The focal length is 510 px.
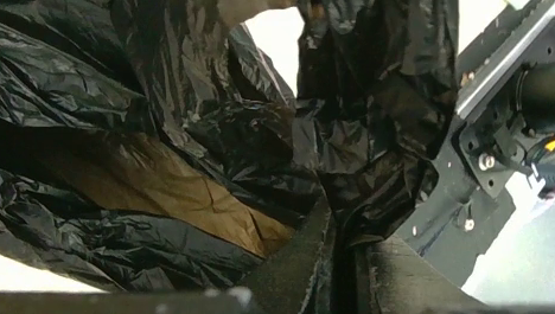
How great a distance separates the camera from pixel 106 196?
0.27 metres

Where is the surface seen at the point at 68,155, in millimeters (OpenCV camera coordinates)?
(-101, -1, 265)

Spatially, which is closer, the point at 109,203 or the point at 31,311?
the point at 31,311

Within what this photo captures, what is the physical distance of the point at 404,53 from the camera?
10.3 cm

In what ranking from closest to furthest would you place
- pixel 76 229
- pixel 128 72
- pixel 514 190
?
pixel 128 72 → pixel 76 229 → pixel 514 190

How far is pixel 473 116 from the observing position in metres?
0.40

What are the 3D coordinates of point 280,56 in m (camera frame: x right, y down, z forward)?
(0.003, -0.064, 0.326)

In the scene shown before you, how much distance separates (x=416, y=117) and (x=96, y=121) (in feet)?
0.56

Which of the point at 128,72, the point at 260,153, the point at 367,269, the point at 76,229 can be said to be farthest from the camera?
the point at 76,229

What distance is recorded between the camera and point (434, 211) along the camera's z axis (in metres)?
0.39

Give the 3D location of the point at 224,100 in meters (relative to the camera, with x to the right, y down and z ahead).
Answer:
(-0.020, -0.023, 0.209)

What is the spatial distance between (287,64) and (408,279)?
257 mm

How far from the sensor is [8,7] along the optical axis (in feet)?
0.72

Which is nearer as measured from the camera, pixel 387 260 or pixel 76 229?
pixel 387 260

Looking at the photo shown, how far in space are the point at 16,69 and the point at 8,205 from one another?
0.219 feet

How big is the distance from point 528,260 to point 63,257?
0.38m

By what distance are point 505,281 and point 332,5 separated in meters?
0.40

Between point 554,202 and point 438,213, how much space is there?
0.532 ft

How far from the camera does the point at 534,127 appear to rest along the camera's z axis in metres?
0.41

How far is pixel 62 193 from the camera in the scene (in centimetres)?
26.3

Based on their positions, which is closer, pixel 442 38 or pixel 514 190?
pixel 442 38

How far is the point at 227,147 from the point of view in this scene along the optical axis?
0.667ft

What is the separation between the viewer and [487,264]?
1.376 ft
